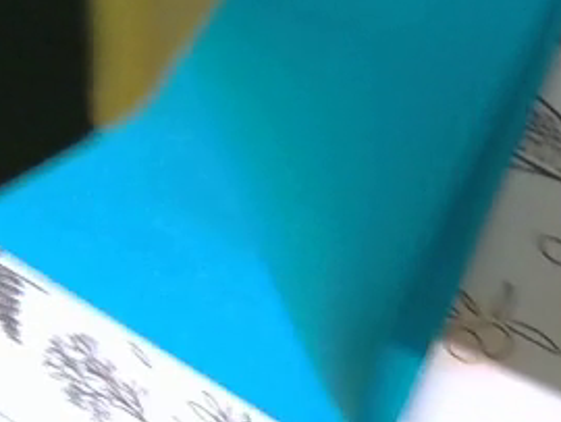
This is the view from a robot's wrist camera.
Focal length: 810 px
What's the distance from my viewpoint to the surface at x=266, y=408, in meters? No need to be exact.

0.13 m

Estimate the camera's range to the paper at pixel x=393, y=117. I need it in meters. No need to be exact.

0.10 m

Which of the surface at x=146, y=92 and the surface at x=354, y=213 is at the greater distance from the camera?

the surface at x=354, y=213

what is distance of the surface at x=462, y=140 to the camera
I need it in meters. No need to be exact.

0.10 m

